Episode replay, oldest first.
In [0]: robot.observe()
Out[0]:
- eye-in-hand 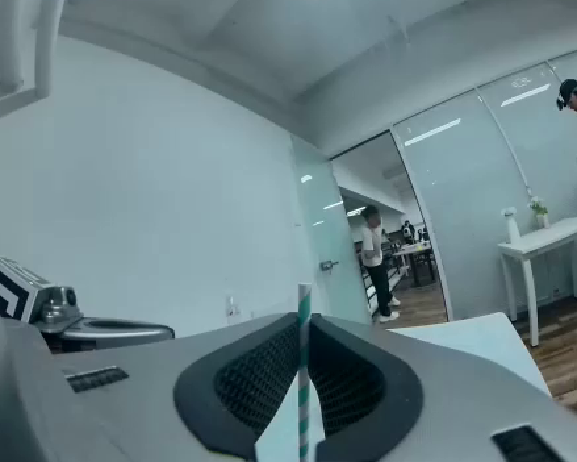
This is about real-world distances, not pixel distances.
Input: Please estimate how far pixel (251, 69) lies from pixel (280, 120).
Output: 73.0 cm.
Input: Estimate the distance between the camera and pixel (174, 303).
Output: 84.9 cm.
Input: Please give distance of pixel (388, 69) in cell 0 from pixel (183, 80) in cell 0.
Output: 228.9 cm.
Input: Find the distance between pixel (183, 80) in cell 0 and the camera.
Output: 113.8 cm.
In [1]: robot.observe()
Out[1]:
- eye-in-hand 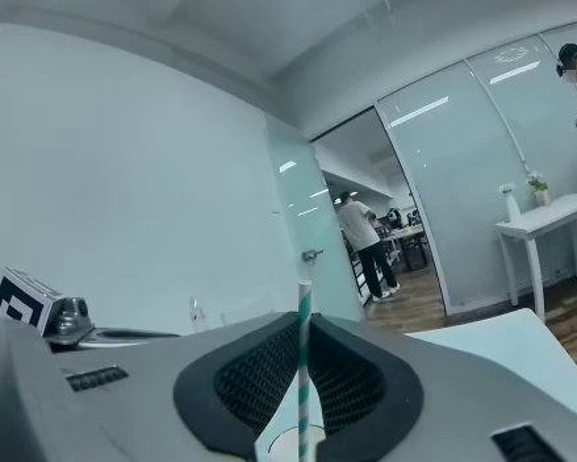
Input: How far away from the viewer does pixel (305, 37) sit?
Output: 167.8 cm.
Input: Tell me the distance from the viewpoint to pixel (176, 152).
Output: 100.2 cm.
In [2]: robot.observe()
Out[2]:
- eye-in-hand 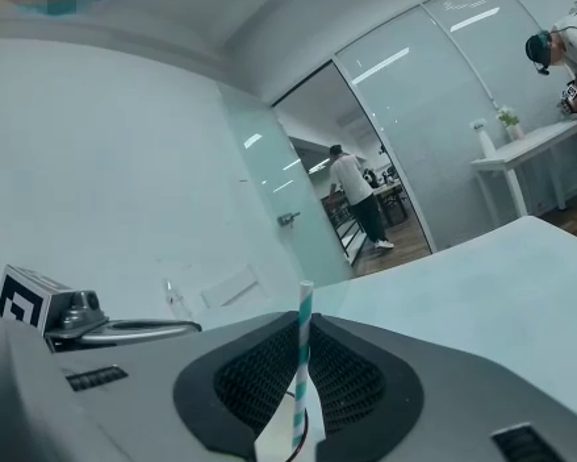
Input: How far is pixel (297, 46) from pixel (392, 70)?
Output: 106.9 cm.
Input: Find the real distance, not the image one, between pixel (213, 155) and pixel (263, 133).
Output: 72.2 cm.
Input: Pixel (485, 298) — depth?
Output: 19.7 cm.
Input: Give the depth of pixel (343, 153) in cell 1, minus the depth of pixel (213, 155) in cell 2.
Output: 155.4 cm.
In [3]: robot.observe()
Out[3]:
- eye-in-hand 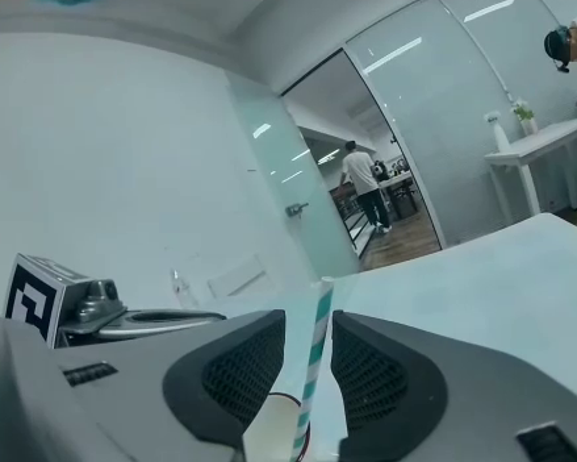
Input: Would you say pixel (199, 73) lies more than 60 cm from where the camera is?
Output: Yes.
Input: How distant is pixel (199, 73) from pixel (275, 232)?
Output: 137.2 cm.
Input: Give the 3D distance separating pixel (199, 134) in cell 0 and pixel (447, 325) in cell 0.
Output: 159.0 cm.
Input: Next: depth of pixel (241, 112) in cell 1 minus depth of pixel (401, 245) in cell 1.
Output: -178.9 cm.
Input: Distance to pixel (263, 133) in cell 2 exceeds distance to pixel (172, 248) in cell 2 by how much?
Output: 88.6 cm.
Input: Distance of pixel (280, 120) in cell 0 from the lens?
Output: 226.2 cm.
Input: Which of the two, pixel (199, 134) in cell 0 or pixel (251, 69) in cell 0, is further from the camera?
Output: Pixel (251, 69) in cell 0.
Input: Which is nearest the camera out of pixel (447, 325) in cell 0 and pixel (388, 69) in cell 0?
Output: Pixel (447, 325) in cell 0.
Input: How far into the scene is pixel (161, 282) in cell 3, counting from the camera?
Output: 76.1 cm.
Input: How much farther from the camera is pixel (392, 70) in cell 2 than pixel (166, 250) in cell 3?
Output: 48.1 cm.
